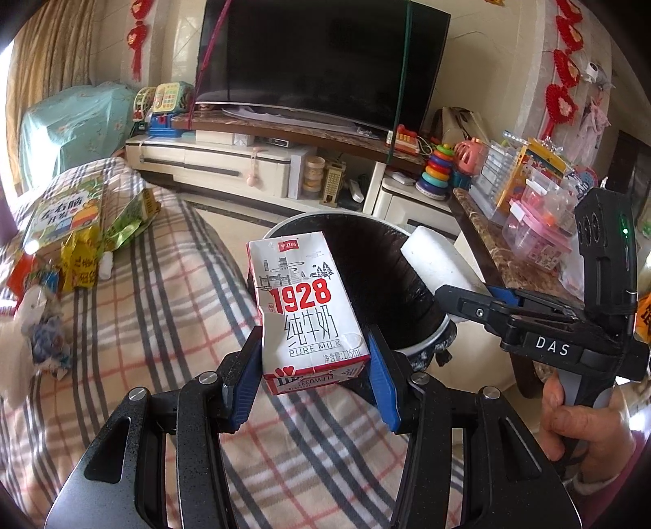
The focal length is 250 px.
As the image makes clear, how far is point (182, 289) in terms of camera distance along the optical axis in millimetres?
209

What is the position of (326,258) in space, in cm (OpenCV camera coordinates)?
(0.7, -0.5, 13.8)

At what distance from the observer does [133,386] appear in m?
0.14

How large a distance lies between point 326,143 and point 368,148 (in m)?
0.18

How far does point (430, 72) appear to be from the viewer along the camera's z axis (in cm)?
74.6

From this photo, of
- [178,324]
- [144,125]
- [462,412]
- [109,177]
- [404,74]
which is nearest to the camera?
[462,412]

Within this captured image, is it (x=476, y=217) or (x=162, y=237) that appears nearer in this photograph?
(x=162, y=237)

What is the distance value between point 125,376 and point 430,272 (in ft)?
0.81

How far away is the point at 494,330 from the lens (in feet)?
0.38

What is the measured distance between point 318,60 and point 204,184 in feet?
2.78

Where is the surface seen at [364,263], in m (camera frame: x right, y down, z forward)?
(0.070, -0.007, 0.343)

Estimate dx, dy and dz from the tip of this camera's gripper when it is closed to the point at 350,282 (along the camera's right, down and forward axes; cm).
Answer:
(5.4, -1.4, 22.7)

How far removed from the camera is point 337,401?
0.16m

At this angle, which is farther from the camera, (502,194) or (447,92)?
(447,92)

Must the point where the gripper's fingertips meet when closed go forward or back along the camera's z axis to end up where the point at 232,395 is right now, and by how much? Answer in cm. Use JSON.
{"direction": "back", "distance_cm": 5.9}

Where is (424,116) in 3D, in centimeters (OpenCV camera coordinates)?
(49.6, -67.9, 89.6)

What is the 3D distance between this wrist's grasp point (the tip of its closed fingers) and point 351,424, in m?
0.08

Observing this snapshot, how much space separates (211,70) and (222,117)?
1.106 feet

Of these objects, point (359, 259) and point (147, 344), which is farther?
point (359, 259)

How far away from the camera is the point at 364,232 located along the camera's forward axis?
323 mm

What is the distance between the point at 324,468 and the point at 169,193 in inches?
15.97

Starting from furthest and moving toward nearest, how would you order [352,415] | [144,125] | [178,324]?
[144,125], [178,324], [352,415]

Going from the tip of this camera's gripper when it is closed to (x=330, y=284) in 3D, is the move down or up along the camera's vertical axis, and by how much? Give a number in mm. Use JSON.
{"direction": "up", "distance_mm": 27}

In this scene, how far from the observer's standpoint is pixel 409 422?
63mm

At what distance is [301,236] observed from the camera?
0.483 ft

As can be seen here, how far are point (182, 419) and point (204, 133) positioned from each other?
134.1 cm

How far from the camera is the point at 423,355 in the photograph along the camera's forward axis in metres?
0.18
